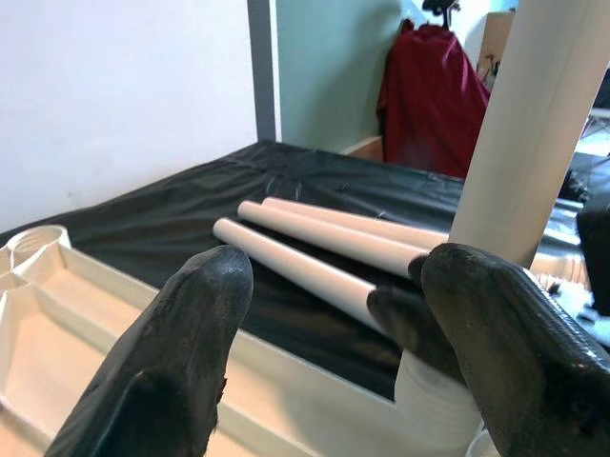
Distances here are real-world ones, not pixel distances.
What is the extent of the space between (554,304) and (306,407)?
9.13 inches

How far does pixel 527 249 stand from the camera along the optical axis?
0.583 ft

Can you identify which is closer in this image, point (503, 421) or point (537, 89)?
point (503, 421)

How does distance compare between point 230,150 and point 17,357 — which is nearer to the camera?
point 17,357

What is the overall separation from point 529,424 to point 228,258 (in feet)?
0.221

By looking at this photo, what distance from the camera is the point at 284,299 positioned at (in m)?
0.394

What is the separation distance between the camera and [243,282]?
0.094 meters

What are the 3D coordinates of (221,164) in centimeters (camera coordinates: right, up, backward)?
(-18.2, 13.2, -79.4)

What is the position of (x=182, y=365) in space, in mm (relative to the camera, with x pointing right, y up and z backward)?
(-20, -22, -61)

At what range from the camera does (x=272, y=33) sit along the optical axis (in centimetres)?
87.0

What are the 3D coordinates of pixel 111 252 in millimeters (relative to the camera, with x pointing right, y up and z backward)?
(-242, -30, -465)

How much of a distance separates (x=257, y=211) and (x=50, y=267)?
25.1 cm

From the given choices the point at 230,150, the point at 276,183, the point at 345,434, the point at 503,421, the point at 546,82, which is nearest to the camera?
the point at 503,421

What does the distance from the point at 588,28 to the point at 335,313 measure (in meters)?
0.293

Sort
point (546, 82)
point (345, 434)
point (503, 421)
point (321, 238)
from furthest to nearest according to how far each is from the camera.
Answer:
point (321, 238) > point (345, 434) > point (546, 82) > point (503, 421)

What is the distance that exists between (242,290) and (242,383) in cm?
21.5

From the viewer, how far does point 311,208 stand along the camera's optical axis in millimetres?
534

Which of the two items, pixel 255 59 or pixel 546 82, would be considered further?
pixel 255 59

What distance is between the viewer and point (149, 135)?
0.700m

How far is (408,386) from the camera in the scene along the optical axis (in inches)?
8.00

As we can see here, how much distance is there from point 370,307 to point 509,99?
11.2cm

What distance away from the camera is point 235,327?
9.0 cm

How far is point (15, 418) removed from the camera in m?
0.254
